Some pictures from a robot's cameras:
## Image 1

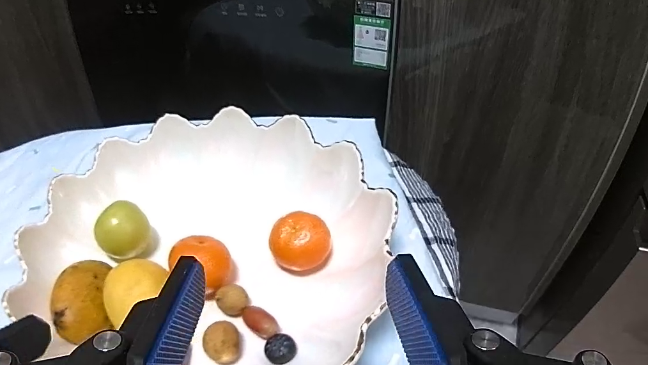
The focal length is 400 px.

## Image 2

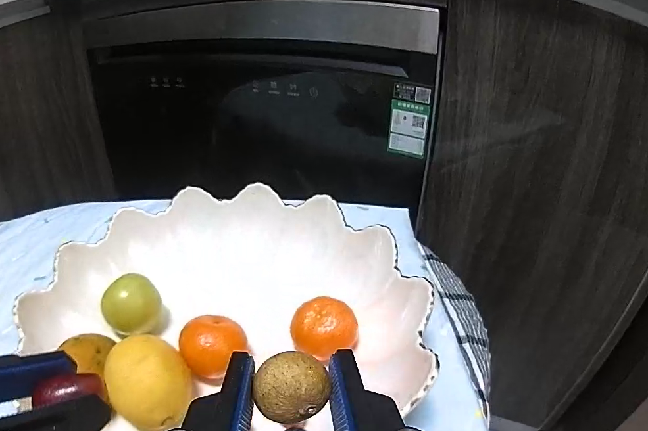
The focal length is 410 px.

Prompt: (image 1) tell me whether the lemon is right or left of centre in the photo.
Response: left

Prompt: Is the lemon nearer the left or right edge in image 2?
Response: left

